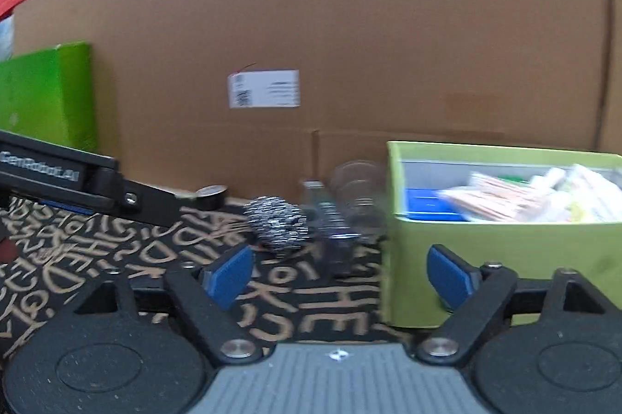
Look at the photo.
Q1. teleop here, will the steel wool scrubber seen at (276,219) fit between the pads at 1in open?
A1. no

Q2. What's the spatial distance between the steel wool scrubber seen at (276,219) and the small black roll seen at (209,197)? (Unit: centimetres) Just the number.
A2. 12.8

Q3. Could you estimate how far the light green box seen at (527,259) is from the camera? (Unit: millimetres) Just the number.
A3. 193

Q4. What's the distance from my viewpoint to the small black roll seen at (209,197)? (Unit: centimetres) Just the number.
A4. 38.5

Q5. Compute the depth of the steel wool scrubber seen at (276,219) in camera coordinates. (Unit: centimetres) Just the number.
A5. 30.2

